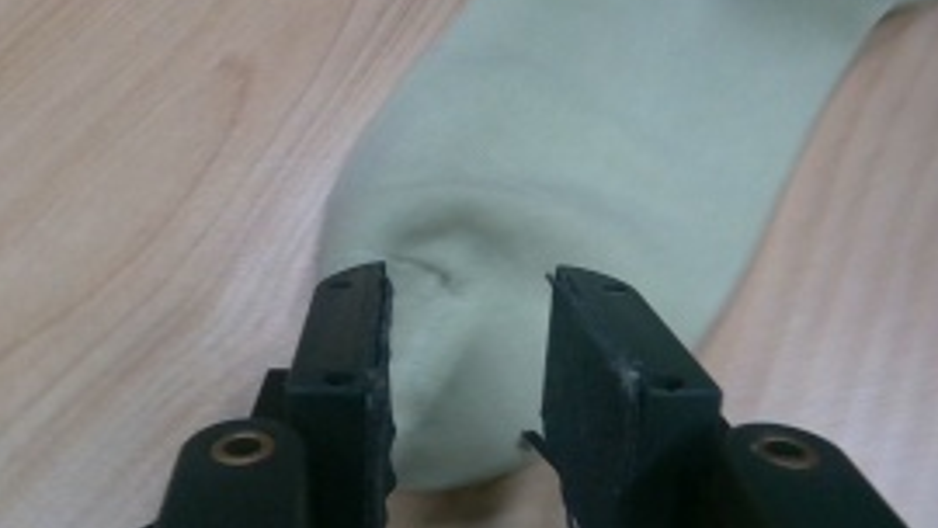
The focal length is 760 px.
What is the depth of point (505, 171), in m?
0.142
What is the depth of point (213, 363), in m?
0.132
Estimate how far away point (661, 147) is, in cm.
15.3
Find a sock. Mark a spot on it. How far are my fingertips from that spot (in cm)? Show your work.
Where the fingertips would meet: pixel (464, 356), depth ≈ 11.4 cm
Sock: pixel (581, 140), depth ≈ 15.1 cm
Ahead = object depth - fingertip depth = 15.1 - 11.4 = 3.7 cm
Right of the fingertips ≈ 2.7 cm
Down from the fingertips ≈ -4.1 cm
Distance = sqrt(ahead^2 + right^2 + down^2) = sqrt(3.7^2 + 2.7^2 + (-4.1)^2) = 6.1 cm
